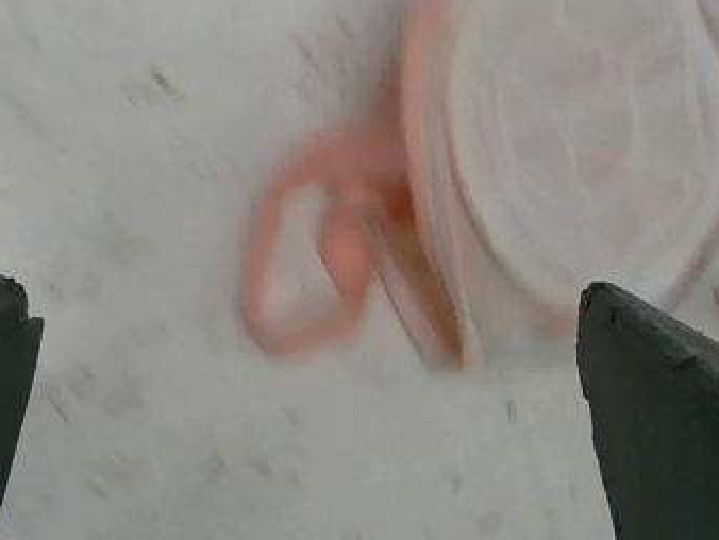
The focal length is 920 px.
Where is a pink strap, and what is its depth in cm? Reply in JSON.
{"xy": [352, 162], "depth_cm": 33.5}
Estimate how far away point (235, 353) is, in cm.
32.9
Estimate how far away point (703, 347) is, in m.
0.111
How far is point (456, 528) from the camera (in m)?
0.352
